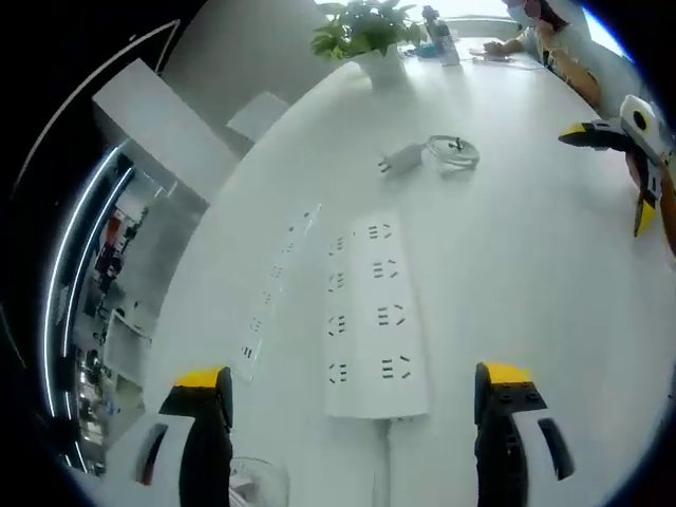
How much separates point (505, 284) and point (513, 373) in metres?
0.126

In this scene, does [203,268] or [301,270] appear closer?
[301,270]

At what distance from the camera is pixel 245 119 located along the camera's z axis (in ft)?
3.039

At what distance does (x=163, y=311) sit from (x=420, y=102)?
89.9 centimetres

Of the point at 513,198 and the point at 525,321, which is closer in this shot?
the point at 525,321

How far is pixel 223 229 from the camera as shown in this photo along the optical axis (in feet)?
1.603

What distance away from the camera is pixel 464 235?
20.9 centimetres

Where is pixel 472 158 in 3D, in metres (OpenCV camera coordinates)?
(0.170, -0.144, 0.243)

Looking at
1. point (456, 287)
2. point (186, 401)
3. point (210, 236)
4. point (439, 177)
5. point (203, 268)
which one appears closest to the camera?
point (186, 401)

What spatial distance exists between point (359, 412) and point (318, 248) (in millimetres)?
206

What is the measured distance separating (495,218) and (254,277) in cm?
34.6

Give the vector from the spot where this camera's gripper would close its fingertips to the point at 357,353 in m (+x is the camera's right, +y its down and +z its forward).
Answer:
(0.011, 0.023, 0.051)

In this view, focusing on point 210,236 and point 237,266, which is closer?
point 237,266

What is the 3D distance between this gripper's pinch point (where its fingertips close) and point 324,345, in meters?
0.101

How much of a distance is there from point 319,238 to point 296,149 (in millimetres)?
334

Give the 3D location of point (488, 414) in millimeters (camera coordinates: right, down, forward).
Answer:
(50, 53, 54)

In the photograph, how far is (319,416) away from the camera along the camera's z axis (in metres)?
0.190

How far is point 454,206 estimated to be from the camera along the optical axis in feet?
0.749

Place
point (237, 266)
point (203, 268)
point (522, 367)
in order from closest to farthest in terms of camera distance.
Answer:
1. point (522, 367)
2. point (237, 266)
3. point (203, 268)

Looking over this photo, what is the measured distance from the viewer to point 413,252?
0.750ft

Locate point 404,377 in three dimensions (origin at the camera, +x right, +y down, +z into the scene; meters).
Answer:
(0.044, 0.086, 0.152)

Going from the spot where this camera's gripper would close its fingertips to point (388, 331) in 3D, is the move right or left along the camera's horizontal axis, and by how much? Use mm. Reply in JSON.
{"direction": "right", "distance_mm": 36}

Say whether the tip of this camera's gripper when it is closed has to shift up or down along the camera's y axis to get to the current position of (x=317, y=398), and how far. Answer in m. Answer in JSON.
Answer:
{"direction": "down", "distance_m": 0.088}

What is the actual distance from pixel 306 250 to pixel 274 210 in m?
0.151

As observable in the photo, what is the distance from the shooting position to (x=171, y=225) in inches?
26.42

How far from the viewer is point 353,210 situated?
0.976 ft

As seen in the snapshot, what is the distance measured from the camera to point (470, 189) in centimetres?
22.7
